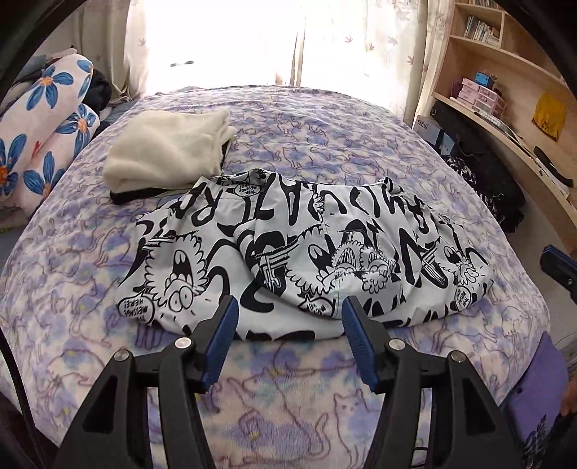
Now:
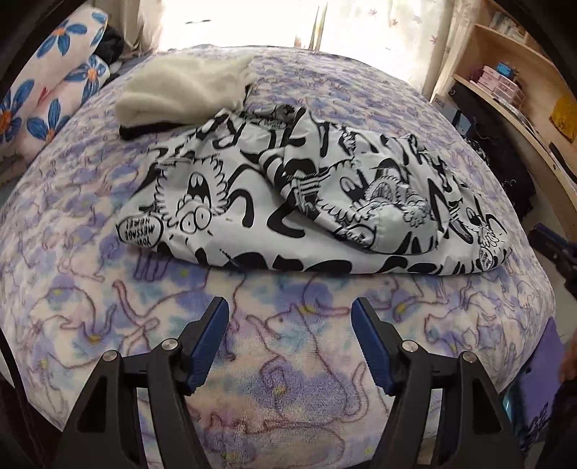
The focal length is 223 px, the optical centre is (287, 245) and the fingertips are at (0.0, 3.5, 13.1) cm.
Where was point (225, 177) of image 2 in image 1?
[204, 255]
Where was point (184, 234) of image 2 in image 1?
[172, 313]
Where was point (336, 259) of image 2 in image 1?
[300, 330]
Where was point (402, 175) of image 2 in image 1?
[369, 236]
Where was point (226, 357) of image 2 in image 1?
[212, 410]
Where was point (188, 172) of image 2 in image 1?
[172, 251]
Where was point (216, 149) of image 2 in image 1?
[195, 226]
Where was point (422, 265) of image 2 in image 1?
[387, 323]
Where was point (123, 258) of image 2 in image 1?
[125, 328]
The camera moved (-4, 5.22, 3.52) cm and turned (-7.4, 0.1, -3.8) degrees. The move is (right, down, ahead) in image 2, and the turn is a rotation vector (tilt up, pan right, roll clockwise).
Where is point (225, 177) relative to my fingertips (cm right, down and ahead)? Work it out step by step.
Match in image 1: (204, 255)
Lens distortion: too large to triangulate
Estimated depth ≈ 26.4 cm
Right of the camera ≈ -7.8 cm
Down from the camera ≈ -8.5 cm
From the fingertips = (right, down, depth) - fingertips = (-7.8, -8.5, 26.4) - (0.0, 3.5, 13.1) = (-7.8, -12.0, 13.3) cm
Between the fingers? no
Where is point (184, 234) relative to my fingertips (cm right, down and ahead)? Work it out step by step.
Match in image 1: (172, 313)
Lens distortion: too large to triangulate
Estimated depth ≈ 20.9 cm
Right of the camera ≈ -10.4 cm
Down from the camera ≈ -1.1 cm
From the fingertips = (right, down, depth) - fingertips = (-10.4, -1.1, 20.9) - (0.0, 3.5, 13.1) = (-10.4, -4.6, 7.8) cm
Between the fingers? no
